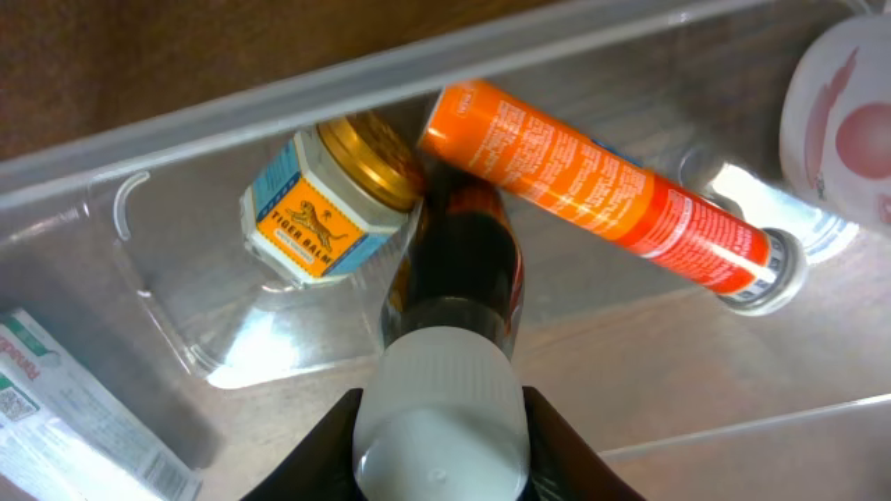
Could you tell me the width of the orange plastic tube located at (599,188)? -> ~2.5 cm
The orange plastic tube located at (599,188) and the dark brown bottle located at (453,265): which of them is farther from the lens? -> the orange plastic tube
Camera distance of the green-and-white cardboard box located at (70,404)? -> ~19.3 cm
